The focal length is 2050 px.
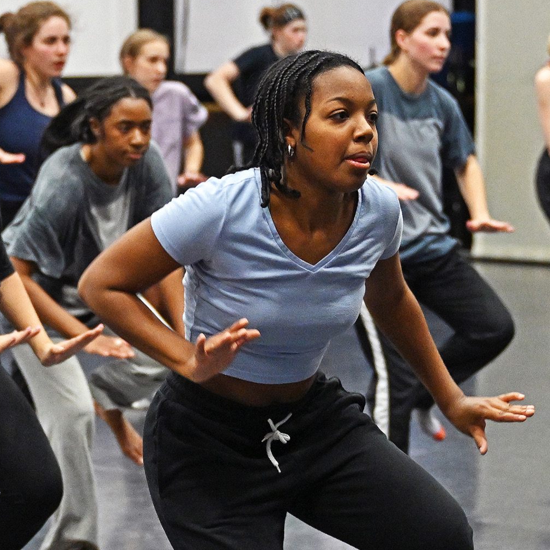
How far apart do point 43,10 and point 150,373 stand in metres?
1.94

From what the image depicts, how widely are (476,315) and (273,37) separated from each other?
5.36 m

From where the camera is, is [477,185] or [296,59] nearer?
[296,59]

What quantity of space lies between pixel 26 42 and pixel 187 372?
15.3 ft

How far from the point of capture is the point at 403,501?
3.59 meters

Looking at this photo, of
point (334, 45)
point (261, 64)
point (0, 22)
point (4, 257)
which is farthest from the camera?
point (334, 45)

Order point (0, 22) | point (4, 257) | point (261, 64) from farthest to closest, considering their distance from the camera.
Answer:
1. point (261, 64)
2. point (0, 22)
3. point (4, 257)

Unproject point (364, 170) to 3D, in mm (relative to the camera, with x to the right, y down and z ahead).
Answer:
(147, -170, 3341)

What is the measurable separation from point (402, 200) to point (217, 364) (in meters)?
3.29

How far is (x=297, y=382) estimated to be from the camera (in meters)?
3.66

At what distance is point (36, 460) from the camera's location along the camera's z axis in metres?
4.50

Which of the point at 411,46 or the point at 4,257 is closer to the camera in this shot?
the point at 4,257

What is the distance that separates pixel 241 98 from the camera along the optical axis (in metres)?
13.4

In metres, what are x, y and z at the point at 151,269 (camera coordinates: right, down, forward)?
(-0.20, -0.01, 3.39)

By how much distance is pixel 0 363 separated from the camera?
4633 mm

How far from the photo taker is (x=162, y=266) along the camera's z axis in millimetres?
3398

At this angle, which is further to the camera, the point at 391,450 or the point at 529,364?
the point at 529,364

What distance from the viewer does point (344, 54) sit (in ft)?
11.8

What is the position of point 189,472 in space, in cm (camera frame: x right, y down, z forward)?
(-15, 34, 355)

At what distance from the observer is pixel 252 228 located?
3.41 metres

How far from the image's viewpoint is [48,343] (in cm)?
448

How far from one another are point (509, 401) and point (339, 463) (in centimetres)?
40

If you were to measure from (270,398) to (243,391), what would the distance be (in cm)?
6
